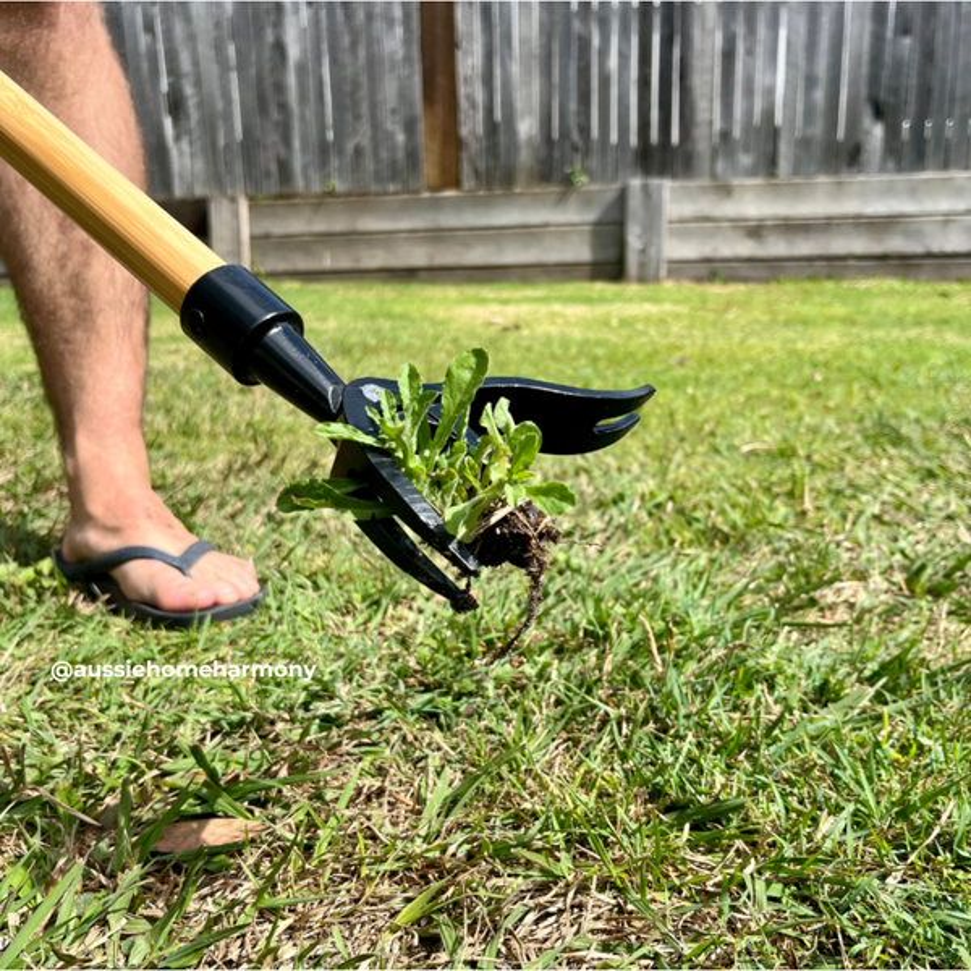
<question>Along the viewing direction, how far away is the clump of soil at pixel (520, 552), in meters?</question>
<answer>about 0.859 meters</answer>
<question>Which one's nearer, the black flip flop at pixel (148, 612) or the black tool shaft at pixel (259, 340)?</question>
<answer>the black tool shaft</answer>
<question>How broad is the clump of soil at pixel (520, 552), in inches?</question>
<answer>about 2.1 inches</answer>
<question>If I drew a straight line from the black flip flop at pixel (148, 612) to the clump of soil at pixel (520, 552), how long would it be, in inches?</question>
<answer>about 19.3 inches</answer>
